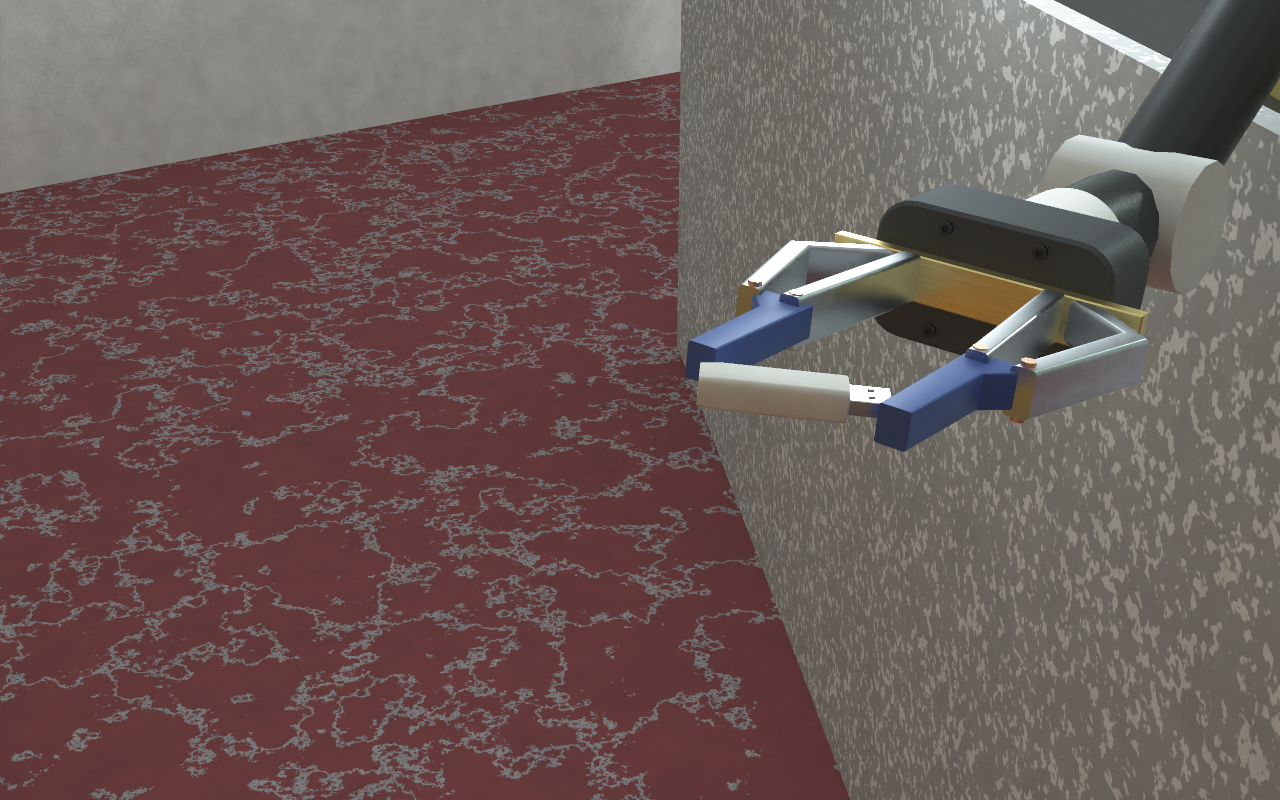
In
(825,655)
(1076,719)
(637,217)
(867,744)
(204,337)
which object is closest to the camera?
(1076,719)

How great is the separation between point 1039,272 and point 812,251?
0.250 feet

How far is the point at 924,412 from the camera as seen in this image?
41.3 centimetres

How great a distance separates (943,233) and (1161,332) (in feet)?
1.193

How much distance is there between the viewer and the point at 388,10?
3976 millimetres

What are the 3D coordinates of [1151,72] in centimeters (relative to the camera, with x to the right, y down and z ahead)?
(27.7, -17.7, 83.8)

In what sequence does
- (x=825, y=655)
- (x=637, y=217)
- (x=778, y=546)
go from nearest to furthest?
(x=825, y=655)
(x=778, y=546)
(x=637, y=217)

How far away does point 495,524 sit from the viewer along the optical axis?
213.7 cm

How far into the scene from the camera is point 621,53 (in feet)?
14.724

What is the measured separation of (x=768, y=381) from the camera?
42.1 centimetres

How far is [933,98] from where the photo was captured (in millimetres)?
1216

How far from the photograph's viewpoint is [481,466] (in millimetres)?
2295

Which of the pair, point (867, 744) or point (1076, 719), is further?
point (867, 744)

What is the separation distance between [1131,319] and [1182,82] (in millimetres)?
195

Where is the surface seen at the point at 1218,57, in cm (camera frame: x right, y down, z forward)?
(24.0, -14.2, 64.1)

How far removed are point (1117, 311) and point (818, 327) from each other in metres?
0.096

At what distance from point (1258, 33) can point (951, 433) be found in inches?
23.50

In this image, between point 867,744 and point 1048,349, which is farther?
point 867,744

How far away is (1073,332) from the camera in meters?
0.501

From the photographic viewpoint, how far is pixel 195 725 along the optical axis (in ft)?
5.653

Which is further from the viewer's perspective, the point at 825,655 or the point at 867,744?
the point at 825,655

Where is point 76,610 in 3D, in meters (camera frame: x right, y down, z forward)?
(-0.706, 0.264, 1.937)

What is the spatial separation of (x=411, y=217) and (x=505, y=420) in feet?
3.488
